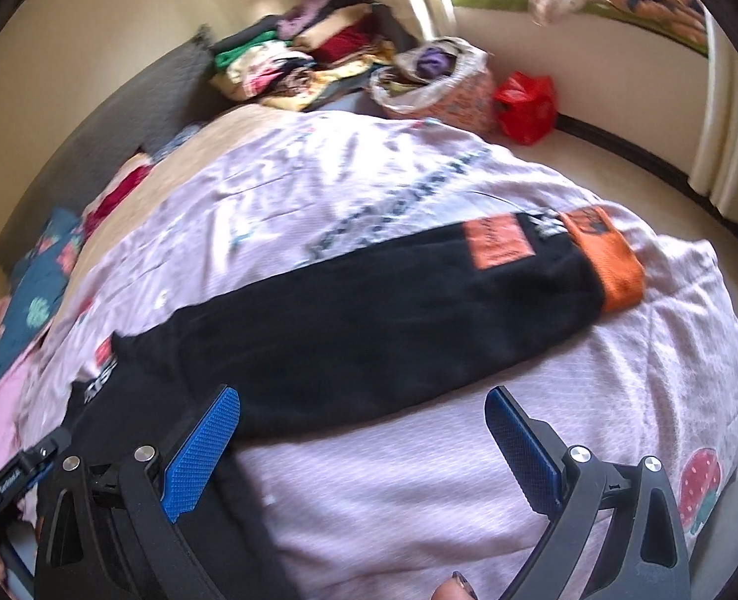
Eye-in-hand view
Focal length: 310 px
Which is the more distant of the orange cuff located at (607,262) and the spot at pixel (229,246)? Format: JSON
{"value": "spot at pixel (229,246)"}
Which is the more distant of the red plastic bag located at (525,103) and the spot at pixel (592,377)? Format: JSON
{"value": "red plastic bag located at (525,103)"}
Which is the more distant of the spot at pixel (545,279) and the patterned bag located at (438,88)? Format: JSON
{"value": "patterned bag located at (438,88)"}
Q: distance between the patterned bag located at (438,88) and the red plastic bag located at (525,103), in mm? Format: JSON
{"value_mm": 366}
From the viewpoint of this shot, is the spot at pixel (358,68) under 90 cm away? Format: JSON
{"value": false}
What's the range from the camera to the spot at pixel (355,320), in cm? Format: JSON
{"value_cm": 20.3}
